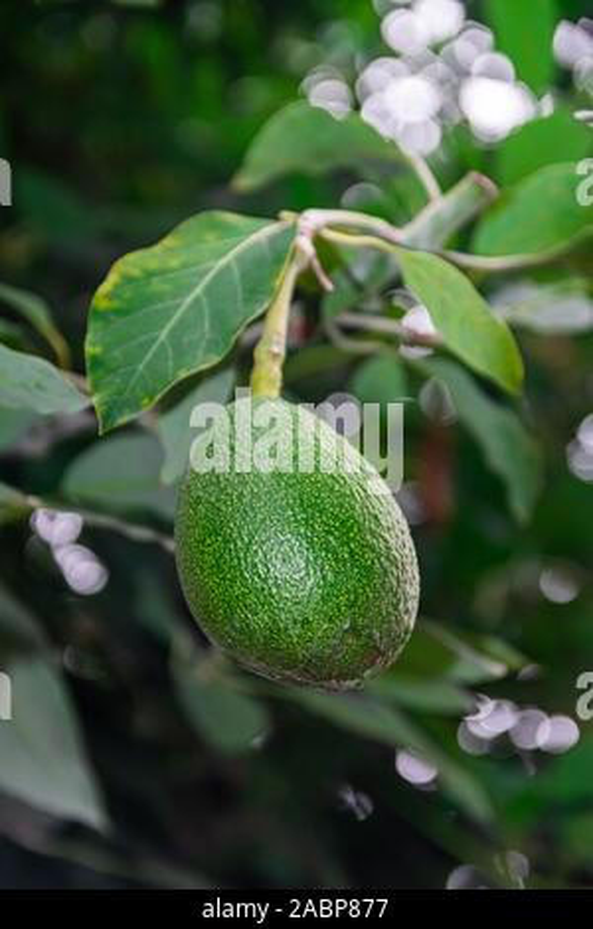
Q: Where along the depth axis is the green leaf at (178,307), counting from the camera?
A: I'd say 79.3 cm.
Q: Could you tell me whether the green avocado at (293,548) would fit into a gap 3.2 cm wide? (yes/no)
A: no
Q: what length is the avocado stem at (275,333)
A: around 5.5 cm
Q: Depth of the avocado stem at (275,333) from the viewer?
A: The avocado stem at (275,333) sits about 82.9 cm away.
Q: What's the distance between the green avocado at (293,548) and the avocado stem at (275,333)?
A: Just about 10.0 cm.
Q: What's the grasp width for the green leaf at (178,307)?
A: Just about 4.9 cm.
